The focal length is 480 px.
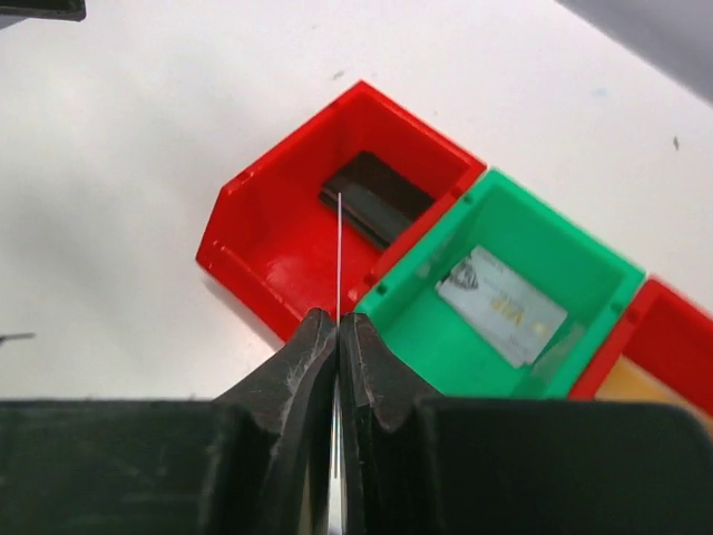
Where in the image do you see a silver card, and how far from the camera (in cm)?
[500, 307], 36.0 cm

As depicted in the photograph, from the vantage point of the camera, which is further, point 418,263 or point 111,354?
point 111,354

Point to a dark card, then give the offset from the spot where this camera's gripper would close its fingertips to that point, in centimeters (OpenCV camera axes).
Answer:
(339, 256), offset (-0.7, -2.6, 22.3)

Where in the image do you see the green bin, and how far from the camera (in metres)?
[589,269], 0.318 metres

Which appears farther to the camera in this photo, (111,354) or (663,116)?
(663,116)

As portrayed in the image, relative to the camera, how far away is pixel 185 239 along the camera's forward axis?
38.3cm

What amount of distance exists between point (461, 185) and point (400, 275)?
0.268 ft

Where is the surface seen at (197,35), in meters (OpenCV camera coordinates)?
(-0.164, -0.240, 0.487)

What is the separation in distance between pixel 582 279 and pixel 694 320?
0.220 ft

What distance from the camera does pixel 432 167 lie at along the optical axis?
1.180 feet

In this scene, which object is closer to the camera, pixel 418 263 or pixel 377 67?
pixel 418 263

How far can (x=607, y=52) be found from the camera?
1.646ft

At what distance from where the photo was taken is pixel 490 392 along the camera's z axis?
339mm

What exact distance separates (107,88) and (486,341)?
413mm

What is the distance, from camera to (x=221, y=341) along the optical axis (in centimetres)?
34.8

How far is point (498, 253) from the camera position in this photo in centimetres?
36.7

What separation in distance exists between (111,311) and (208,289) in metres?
0.073

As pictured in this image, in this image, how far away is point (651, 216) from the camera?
41.3 cm

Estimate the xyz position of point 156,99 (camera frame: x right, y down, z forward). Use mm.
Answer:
(-189, -158, 446)

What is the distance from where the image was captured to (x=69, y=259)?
0.371 meters
